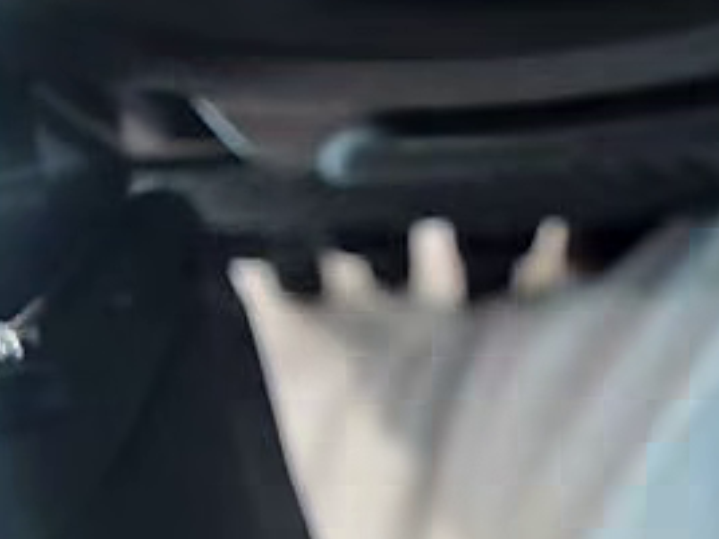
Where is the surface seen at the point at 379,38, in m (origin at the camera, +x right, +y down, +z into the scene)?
(0.001, -0.014, 0.052)

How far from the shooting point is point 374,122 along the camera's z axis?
0.059 metres

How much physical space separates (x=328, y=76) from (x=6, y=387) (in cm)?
3.0

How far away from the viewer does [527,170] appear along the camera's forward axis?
0.064 meters

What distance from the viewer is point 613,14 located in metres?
0.051

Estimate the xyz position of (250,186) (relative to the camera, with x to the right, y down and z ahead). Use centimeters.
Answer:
(-0.9, -0.7, 7.1)

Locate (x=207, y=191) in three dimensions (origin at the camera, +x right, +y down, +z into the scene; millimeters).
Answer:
(-13, -7, 73)

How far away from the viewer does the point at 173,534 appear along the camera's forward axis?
0.059 m

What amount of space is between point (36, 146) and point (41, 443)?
0.068ft

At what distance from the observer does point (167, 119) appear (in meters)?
0.063

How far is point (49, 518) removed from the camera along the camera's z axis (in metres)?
0.054

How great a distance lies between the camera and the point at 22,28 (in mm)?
51

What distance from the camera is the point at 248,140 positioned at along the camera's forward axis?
0.209 feet

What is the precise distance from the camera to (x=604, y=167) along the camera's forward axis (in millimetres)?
65
